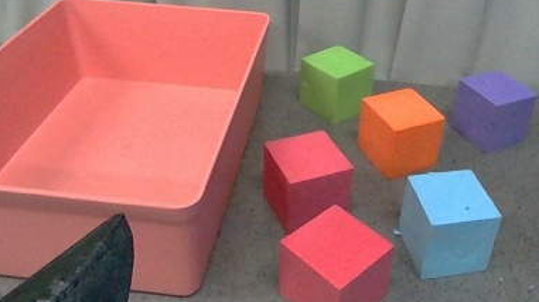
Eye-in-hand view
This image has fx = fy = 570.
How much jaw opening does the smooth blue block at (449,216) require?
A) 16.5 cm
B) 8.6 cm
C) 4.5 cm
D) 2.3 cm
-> B) 8.6 cm
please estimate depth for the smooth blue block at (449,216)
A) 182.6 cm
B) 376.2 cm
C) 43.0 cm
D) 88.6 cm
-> C) 43.0 cm
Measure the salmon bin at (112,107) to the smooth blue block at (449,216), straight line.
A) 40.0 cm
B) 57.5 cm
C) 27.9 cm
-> A) 40.0 cm
